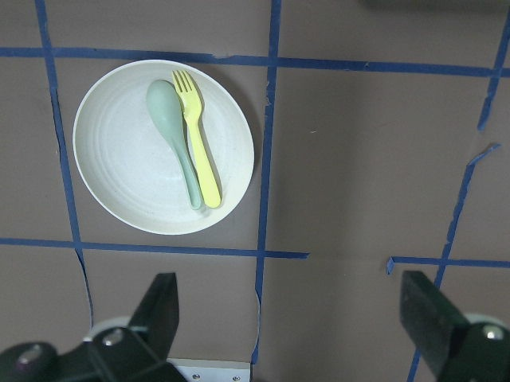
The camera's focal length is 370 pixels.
Prompt: Can you estimate how wide the plate at (128, 166) actually is?
(a) 2.8 inches
(b) 4.7 inches
(c) 7.8 inches
(d) 1.7 inches
Response: (c) 7.8 inches

Prompt: what is distance between the fork at (186, 91) and the plate at (128, 166)
(a) 4.6 inches
(b) 6.6 inches
(c) 9.3 inches
Response: (a) 4.6 inches

